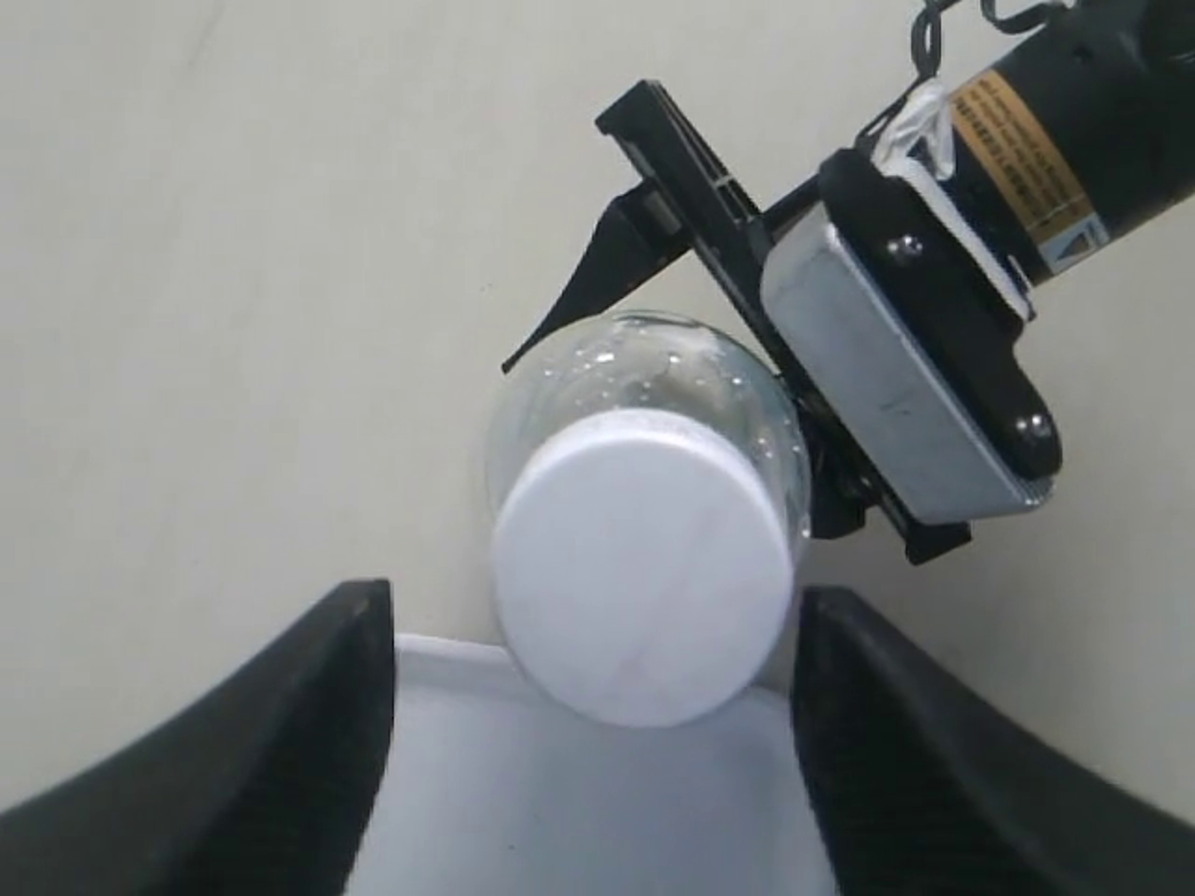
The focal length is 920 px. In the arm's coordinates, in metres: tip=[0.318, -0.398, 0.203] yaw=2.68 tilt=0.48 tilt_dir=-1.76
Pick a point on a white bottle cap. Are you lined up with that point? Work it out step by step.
White bottle cap: pixel (639, 566)
Spot straight below the gripper: (611, 645)
Offset right in the image ≈ 0.004 m
Offset up in the image ≈ 0.011 m
Image right, in the arm's axes = (cos(yaw), sin(yaw)) = (cos(2.68), sin(2.68)) = (-0.895, 0.445)
Image up, in the arm's axes = (-sin(yaw), cos(yaw)) = (-0.445, -0.895)
Move = offset right * image right + offset up * image up = 0.004 * (-0.895, 0.445) + 0.011 * (-0.445, -0.895) = (-0.008, -0.008) m
New position = tip + move = (0.318, -0.398) + (-0.008, -0.008) = (0.310, -0.406) m
Length of the move = sqrt((-0.008)^2 + (-0.008)^2) = 0.011 m
Lined up (within 0.02 m)? 0.011 < 0.02, so yes
